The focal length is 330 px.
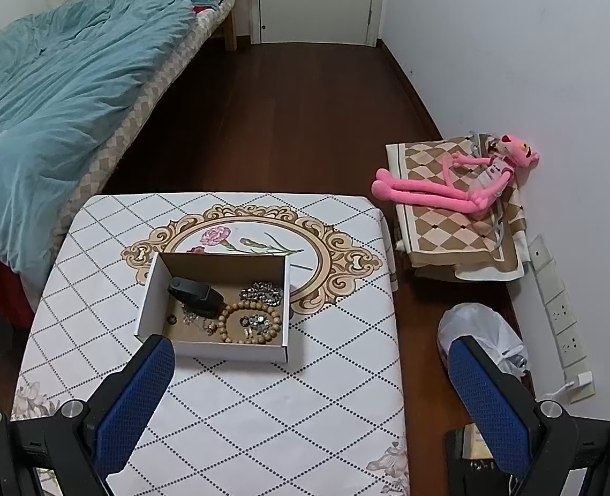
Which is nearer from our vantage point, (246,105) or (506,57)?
(506,57)

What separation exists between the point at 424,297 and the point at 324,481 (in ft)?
2.378

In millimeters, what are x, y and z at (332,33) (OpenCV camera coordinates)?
(199, -1572, 2052)

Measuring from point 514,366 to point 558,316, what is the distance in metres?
0.166

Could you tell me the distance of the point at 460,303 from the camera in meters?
0.853

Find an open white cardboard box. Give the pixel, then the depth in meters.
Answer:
(212,350), 0.358 meters

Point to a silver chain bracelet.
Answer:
(262, 292)

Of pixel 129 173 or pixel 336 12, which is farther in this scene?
pixel 336 12

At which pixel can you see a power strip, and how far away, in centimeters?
[562, 314], 60.9 centimeters

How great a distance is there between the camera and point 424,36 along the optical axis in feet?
4.307

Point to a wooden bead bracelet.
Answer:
(250, 322)

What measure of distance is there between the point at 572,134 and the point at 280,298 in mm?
734

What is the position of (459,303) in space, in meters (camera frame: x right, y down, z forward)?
(0.474, 0.171, 0.927)

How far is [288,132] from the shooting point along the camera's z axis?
56.29 inches

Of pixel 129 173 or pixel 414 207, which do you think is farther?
pixel 129 173

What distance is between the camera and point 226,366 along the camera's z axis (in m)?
0.394

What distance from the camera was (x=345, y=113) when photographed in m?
1.536

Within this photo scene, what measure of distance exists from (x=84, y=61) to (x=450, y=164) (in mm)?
1162

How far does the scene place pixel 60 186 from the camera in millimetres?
499

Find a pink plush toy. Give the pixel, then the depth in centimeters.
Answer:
(452, 185), 90.4 centimeters

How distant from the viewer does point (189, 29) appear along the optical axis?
1.058 meters

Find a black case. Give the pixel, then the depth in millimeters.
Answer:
(194, 293), 397 millimeters

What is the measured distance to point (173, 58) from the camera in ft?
3.210
